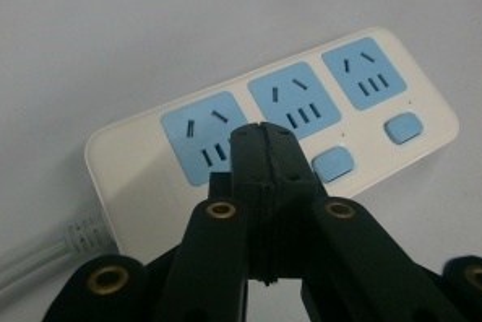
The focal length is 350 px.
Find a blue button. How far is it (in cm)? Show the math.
Pixel: (333, 163)
Opposite edges: (328, 152), (340, 177)
Span in the image = √((340 - 328)² + (177 - 152)²) = 28 px
Real span ≈ 1.2 cm
Distance = focal length · real span / span in the image = 350 · 1.2 / 28 = 15.0 cm
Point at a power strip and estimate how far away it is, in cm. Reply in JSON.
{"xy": [349, 93], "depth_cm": 16.8}
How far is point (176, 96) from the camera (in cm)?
19.0
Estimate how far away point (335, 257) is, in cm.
6.1
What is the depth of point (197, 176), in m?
0.142
